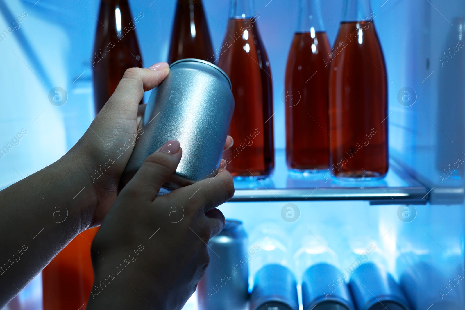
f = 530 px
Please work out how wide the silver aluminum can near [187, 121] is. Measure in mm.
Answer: 68
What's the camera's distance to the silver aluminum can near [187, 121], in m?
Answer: 0.42
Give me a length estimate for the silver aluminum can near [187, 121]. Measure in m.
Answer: 0.10
